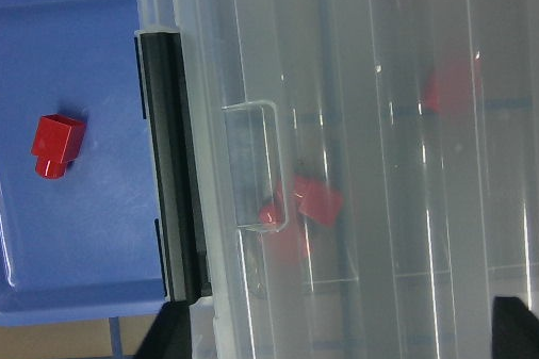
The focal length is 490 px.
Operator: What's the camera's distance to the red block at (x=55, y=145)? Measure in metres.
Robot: 0.450 metres
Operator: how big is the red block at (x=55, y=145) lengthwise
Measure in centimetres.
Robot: 6.0 centimetres
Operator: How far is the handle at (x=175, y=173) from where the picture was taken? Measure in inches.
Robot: 12.2 inches
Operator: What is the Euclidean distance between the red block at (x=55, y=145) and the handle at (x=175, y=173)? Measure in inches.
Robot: 7.9 inches
